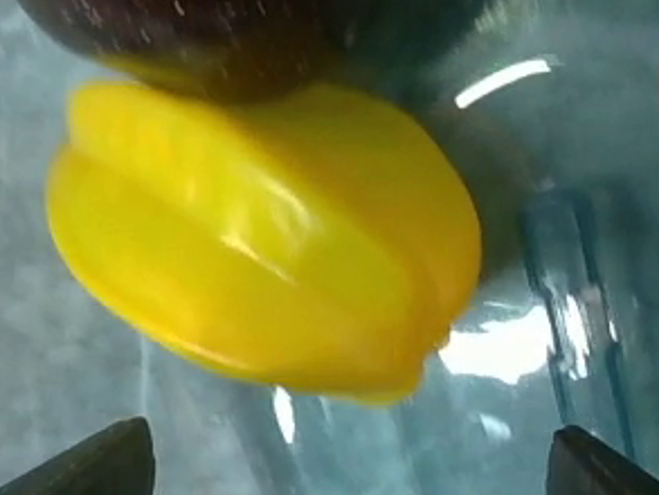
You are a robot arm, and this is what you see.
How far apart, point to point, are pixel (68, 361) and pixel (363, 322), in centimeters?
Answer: Approx. 13.9 centimetres.
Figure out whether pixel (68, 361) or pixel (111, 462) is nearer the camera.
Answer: Pixel (111, 462).
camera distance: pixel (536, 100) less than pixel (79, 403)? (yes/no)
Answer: Yes.
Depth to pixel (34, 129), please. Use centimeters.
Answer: Approx. 23.4 centimetres.
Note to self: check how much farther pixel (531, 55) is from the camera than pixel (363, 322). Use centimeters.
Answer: Approx. 2.8 centimetres.
